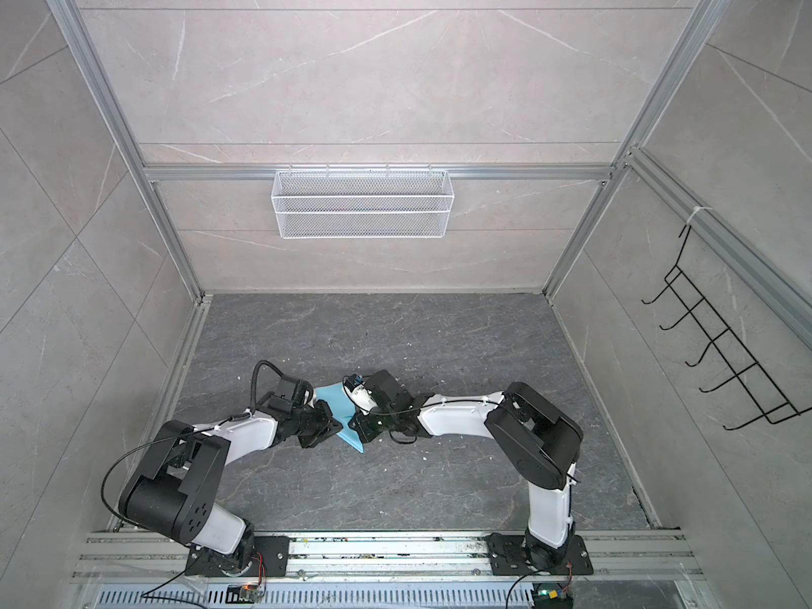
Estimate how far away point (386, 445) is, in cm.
89.8
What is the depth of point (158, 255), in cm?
105.2
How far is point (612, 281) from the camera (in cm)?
100.0
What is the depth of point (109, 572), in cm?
73.4
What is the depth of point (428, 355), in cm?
107.8
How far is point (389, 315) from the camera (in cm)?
117.5
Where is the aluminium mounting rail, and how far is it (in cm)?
(119, 557), 75.9 cm
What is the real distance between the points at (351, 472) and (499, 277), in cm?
79.4
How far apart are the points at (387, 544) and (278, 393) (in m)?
0.391
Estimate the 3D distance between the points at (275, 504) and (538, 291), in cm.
105.5
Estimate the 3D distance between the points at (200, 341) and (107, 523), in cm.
49.2
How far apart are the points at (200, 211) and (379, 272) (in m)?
0.565
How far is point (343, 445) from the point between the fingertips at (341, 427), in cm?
4.5
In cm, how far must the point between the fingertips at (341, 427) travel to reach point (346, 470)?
10.1
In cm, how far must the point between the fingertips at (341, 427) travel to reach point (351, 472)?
10.6
